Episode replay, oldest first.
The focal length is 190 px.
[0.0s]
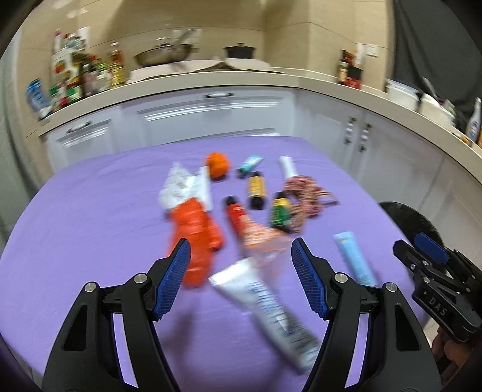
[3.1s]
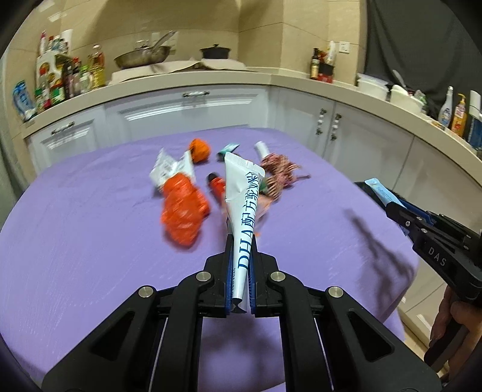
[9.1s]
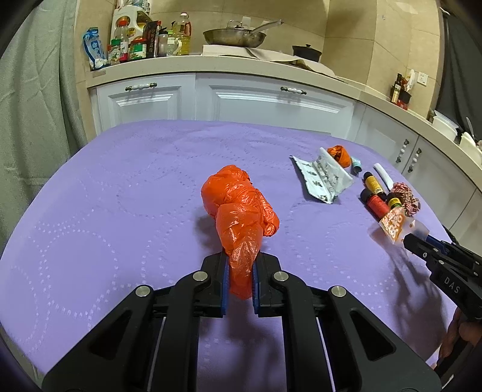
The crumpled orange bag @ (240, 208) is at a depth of 11.6 cm.
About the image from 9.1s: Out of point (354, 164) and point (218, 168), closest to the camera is point (218, 168).
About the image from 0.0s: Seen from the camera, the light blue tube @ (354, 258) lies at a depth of 17.7 cm.
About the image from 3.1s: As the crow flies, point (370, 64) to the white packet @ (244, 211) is 142.3 cm.
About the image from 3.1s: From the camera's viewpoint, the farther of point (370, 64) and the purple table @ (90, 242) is point (370, 64).
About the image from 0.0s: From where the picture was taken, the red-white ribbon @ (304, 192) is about 25.3 cm away.
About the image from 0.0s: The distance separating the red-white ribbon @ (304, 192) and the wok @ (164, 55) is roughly 87.9 cm.
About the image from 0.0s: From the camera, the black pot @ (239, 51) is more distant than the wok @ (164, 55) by 17.9 cm.
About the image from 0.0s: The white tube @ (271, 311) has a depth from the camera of 12.2 cm.
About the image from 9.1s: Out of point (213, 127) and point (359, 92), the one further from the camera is point (359, 92).
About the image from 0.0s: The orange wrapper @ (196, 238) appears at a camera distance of 16.7 cm.
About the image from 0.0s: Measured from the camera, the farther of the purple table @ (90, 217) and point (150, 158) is point (150, 158).
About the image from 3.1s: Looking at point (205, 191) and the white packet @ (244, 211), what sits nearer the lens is the white packet @ (244, 211).
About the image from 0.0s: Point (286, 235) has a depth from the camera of 20.8 cm.
